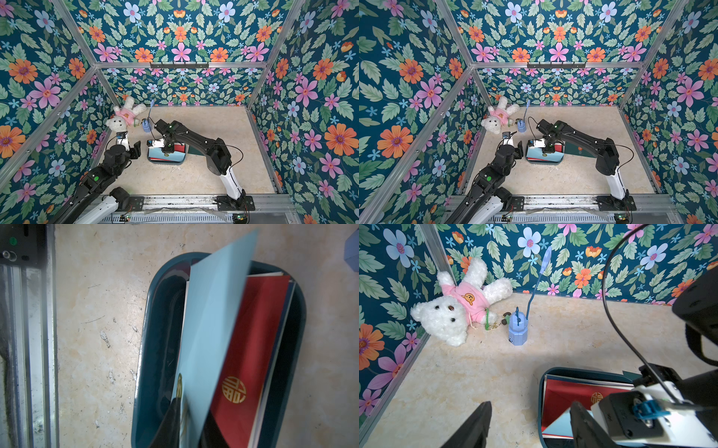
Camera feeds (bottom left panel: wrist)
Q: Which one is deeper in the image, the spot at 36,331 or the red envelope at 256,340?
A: spot at 36,331
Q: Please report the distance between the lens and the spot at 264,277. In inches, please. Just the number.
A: 4.1
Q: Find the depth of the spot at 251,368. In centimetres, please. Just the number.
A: 11.4
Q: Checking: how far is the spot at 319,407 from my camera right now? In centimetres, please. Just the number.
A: 21.0
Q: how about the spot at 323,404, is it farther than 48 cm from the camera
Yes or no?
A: No
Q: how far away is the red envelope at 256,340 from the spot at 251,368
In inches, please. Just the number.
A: 1.0
